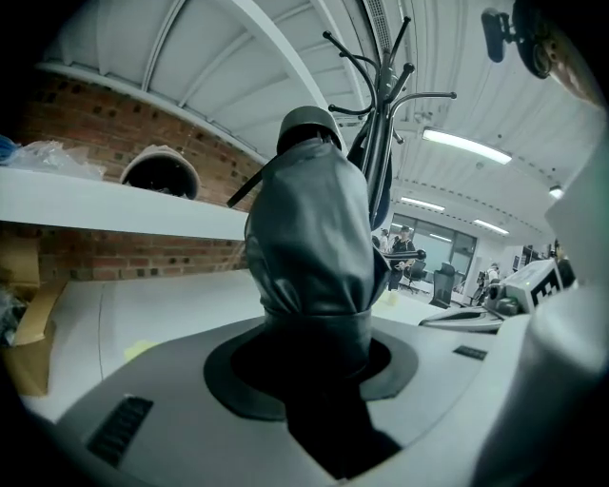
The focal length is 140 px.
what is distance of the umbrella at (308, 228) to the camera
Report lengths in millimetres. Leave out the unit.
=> 66
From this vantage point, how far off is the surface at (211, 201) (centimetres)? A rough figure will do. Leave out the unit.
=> 76
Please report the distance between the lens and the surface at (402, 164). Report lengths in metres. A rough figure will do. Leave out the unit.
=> 2.48
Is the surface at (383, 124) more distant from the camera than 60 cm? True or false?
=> false
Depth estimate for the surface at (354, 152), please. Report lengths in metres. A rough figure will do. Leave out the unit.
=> 0.29
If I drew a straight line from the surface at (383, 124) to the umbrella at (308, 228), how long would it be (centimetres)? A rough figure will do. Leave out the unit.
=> 35
